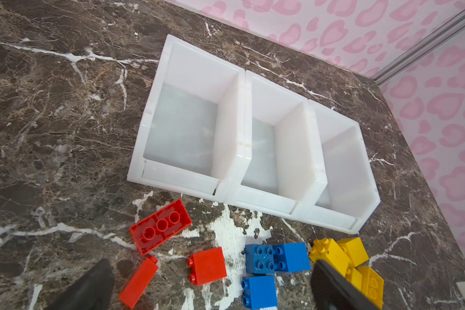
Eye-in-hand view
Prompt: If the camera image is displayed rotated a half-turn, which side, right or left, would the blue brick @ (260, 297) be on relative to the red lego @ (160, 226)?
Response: left

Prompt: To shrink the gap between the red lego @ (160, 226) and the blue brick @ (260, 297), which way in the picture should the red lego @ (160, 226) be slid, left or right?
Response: right

